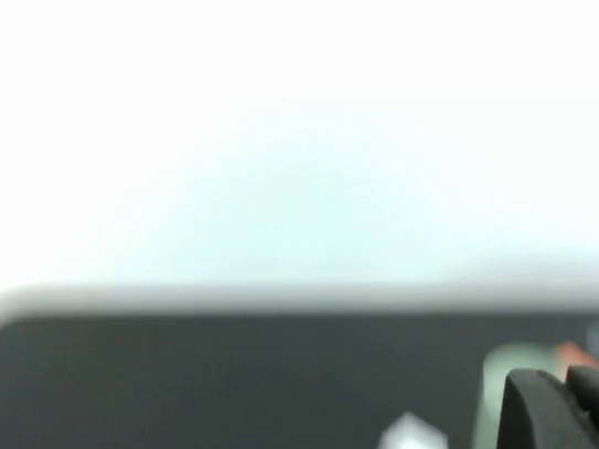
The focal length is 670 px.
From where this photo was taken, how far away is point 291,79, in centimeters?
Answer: 57.5 cm
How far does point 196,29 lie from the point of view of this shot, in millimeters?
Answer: 545 mm
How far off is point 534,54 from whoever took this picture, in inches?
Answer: 23.5 in
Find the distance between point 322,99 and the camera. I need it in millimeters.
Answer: 587 mm
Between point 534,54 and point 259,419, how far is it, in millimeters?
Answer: 390 mm
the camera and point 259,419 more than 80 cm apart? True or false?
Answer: false
